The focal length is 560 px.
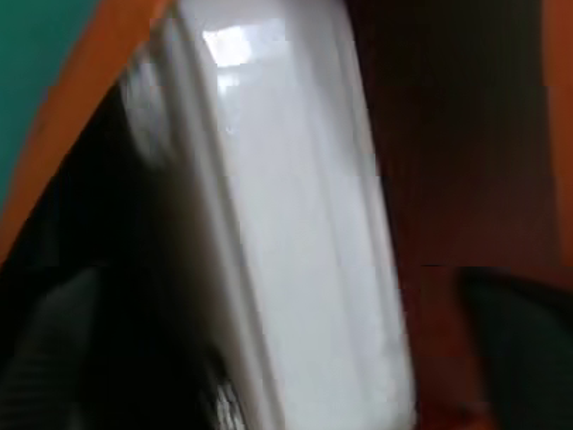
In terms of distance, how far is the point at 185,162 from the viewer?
0.08 m

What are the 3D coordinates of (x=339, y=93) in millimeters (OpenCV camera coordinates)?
(7, -17, 80)

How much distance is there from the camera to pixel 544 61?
70 mm

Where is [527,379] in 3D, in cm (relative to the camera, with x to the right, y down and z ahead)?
(3.4, 2.4, 8.1)

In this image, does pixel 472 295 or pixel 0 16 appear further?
pixel 472 295

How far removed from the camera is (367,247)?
84mm

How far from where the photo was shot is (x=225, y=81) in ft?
0.24

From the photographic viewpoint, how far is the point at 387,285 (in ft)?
0.29

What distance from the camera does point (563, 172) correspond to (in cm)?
7.4

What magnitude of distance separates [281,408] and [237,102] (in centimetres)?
4.7

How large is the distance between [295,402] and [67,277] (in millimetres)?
40

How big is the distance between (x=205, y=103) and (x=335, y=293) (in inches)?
1.34

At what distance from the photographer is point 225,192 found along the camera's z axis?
0.08 meters

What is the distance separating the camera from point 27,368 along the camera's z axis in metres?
0.06

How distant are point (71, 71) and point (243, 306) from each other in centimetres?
3.9

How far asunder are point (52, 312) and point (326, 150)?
0.143ft

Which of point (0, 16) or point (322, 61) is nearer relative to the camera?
point (0, 16)

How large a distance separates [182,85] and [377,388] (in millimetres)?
56

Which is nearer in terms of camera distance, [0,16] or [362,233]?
[0,16]

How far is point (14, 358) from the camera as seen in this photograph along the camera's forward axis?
0.06 meters

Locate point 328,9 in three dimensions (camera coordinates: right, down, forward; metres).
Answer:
(0.006, -0.028, 0.079)
